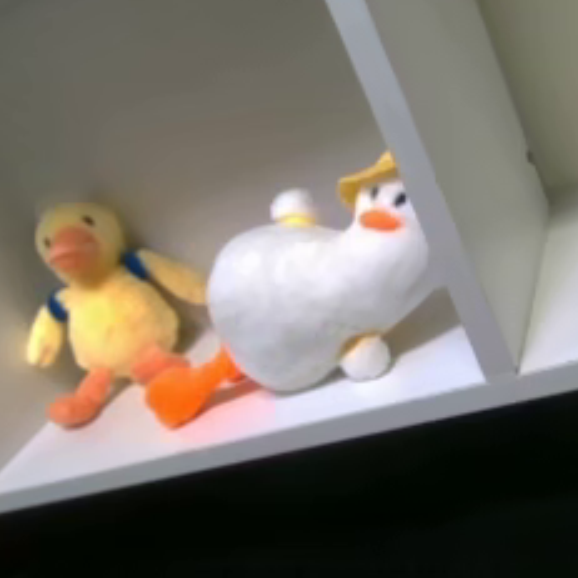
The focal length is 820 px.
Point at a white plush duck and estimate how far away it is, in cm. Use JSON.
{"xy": [314, 286], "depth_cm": 34.4}
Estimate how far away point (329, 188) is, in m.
0.461
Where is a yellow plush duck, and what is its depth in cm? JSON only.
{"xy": [108, 311], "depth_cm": 46.9}
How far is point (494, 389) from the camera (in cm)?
31.6
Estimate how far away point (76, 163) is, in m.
0.496
